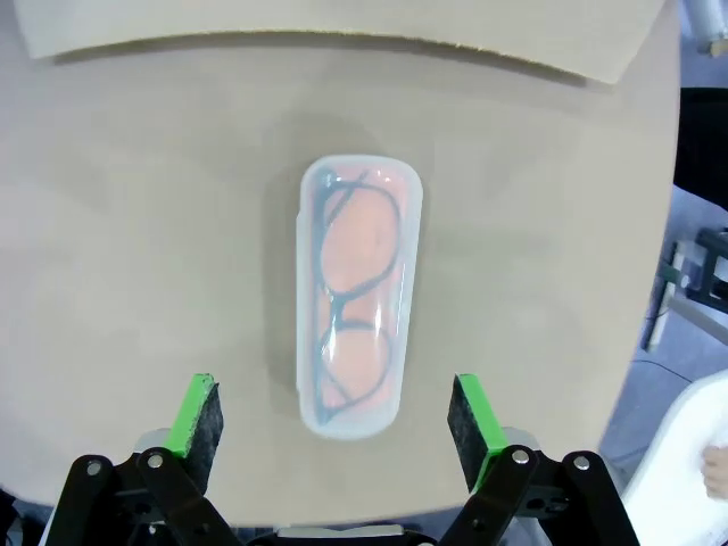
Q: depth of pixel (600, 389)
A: It's roughly 12.1 inches from the lens.
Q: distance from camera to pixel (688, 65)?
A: About 45.5 inches from the camera.
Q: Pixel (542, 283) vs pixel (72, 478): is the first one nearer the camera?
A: no
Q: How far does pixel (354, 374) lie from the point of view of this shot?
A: About 10.1 inches.
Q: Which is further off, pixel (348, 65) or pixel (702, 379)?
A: The farther one is pixel (702, 379).
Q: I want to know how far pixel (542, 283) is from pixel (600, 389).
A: About 5.3 inches, straight-line.
